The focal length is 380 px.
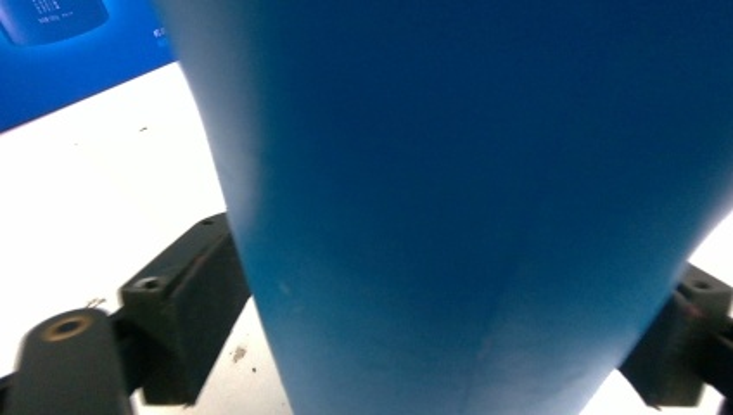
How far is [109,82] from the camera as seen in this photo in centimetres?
30.6

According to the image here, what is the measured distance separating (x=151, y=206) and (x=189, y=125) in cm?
8.2

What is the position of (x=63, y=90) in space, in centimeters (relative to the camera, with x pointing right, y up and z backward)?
(-23.0, 9.0, -28.3)

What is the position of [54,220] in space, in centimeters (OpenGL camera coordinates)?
(-17.0, -0.7, -20.3)

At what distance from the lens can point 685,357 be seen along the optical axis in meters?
0.067

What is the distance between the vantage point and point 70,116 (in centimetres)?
27.9

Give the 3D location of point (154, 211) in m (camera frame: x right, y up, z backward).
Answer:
(-0.117, -0.002, -0.207)

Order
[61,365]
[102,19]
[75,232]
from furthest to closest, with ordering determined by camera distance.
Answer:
[102,19], [75,232], [61,365]

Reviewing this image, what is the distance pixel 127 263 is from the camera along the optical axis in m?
0.182

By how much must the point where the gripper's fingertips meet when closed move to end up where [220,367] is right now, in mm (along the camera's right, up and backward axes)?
(-66, -54, -35)

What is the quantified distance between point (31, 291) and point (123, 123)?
0.142m

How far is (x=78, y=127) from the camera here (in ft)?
0.881

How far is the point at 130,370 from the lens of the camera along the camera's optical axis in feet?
0.216

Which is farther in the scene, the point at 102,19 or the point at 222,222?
the point at 102,19

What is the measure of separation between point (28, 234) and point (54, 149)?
0.080m

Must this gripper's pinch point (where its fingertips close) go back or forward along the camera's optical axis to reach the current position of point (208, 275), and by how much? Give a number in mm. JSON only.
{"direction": "back", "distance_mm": 35}

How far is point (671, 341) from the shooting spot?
0.067 m

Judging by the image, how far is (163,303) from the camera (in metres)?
0.066

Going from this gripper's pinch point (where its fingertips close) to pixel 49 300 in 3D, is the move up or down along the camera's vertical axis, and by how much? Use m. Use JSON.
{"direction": "down", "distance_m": 0.033}

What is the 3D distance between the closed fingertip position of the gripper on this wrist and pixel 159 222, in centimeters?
15.0

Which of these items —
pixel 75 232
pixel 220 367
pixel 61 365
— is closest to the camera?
pixel 61 365

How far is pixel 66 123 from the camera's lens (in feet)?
0.889

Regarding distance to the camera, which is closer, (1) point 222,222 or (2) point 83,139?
(1) point 222,222

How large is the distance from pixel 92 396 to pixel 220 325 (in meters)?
0.034

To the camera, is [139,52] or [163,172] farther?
[139,52]

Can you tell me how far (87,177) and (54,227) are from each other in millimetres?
41

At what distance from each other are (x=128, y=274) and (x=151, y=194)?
0.186 ft
